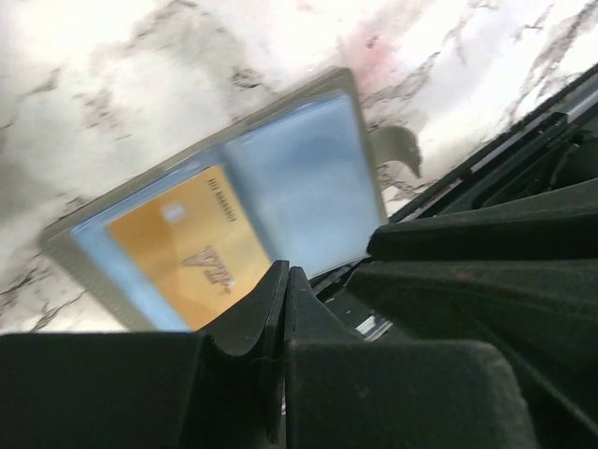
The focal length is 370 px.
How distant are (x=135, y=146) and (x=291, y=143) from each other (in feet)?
0.22

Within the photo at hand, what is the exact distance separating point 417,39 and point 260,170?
0.11 meters

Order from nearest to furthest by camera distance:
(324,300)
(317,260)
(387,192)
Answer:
(317,260) < (387,192) < (324,300)

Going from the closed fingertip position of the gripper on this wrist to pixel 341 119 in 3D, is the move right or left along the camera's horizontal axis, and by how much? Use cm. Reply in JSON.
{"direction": "right", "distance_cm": 2.5}

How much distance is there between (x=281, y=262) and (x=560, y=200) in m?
0.10

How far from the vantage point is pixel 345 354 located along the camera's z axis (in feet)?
0.10

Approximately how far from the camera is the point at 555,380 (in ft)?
0.32

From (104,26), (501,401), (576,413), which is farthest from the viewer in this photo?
(104,26)

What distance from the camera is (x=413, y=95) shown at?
210mm

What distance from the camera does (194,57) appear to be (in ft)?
0.49

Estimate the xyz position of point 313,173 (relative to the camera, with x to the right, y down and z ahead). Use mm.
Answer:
(6, -27, 178)

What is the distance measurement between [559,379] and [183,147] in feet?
0.52

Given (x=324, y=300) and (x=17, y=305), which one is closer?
(x=17, y=305)

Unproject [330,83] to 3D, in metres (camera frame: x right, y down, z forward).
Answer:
(0.014, -0.072, 0.181)

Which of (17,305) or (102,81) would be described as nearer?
(102,81)

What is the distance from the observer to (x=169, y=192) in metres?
0.16

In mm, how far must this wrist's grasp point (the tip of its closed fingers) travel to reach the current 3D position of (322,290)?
116

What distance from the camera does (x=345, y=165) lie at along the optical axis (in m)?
0.18

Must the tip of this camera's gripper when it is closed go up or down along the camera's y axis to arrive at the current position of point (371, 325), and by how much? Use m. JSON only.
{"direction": "down", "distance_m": 0.059}

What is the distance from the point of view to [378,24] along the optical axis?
0.18 m

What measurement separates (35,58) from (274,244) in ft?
0.41

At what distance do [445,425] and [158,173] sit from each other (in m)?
0.16

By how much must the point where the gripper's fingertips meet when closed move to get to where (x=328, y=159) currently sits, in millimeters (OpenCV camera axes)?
(19, -52, 27)

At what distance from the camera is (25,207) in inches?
5.68

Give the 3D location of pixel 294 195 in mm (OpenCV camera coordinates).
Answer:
(-3, -16, 182)

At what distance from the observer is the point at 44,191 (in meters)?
0.14
